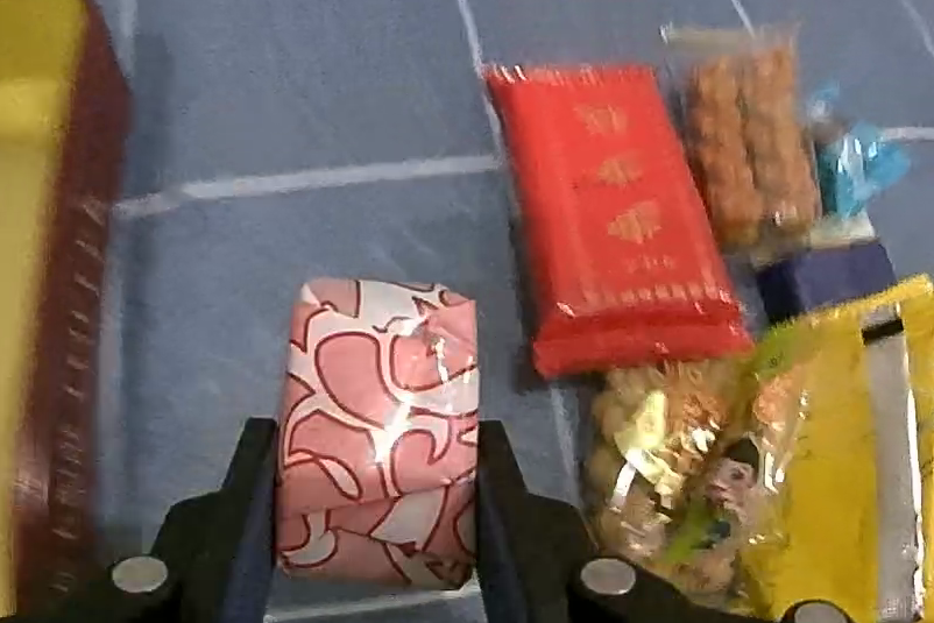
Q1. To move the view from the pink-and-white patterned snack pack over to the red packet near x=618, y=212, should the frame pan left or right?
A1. Right.

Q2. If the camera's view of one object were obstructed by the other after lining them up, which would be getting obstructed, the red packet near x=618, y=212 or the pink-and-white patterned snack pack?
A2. The red packet.

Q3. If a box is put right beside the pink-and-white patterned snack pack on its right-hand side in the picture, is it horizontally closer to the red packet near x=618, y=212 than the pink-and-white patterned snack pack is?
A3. Yes.

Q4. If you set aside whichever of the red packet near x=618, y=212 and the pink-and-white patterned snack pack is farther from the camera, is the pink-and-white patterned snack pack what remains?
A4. Yes.

